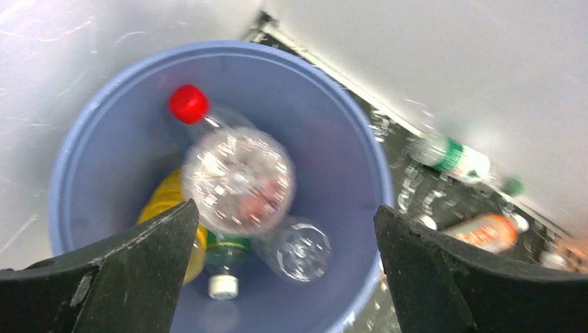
- Taking the gripper as zero, is the yellow bottle at column 166, row 198's sideways error toward the camera's left or right?
- left
- If the aim is to nudge the plastic bottle at column 292, row 249 so it ends up nearer the yellow bottle at column 166, row 198, should the gripper contact the plastic bottle at column 292, row 249 on its right or left side from the camera's perspective?
- right
